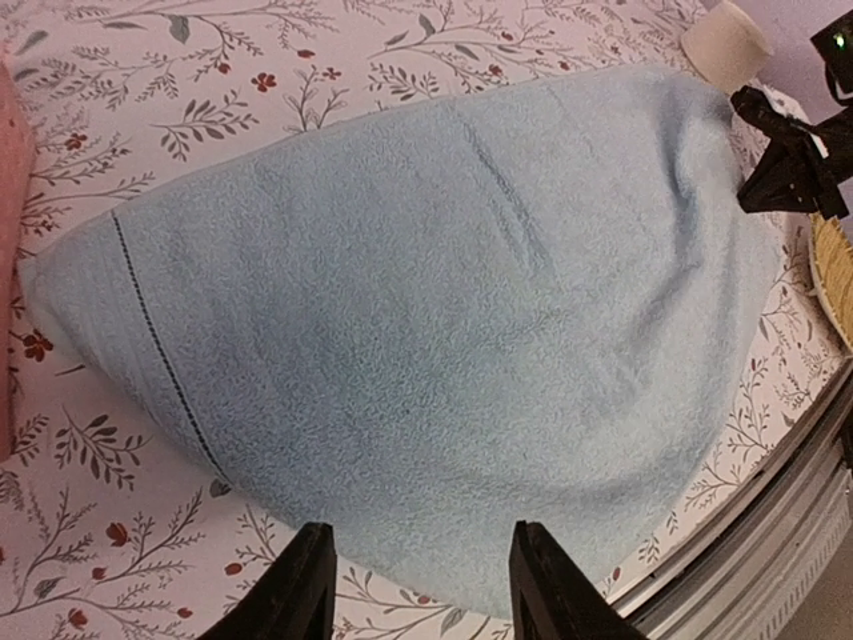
Determine whether the towel at pixel <436, 323> is within 2 inches of the end-effector fingertips. Reply YES or NO. NO.
